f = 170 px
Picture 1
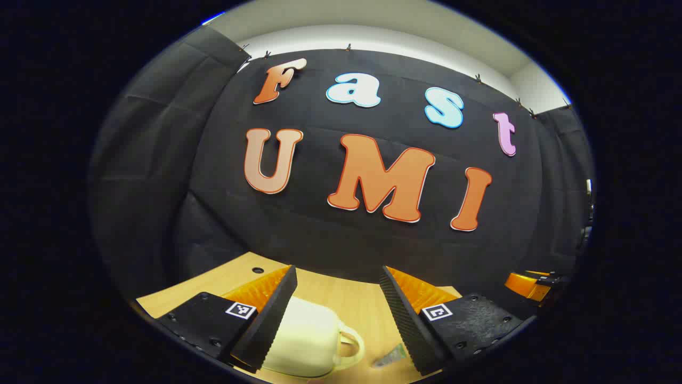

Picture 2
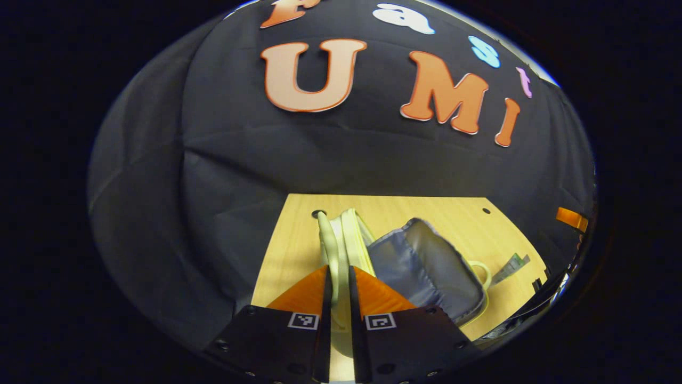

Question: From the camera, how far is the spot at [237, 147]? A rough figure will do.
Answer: 57 cm

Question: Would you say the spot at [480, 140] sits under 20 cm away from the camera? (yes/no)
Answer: no

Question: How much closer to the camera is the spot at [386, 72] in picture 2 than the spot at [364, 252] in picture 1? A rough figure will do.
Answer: 31 cm

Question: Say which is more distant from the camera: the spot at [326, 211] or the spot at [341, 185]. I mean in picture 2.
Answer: the spot at [341, 185]

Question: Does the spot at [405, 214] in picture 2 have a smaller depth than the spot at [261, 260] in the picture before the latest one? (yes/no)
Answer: yes

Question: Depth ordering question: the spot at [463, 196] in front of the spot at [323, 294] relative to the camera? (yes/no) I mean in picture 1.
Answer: yes

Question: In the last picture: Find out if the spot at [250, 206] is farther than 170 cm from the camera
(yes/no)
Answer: no

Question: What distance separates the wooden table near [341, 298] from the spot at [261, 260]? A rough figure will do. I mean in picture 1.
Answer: 52 cm

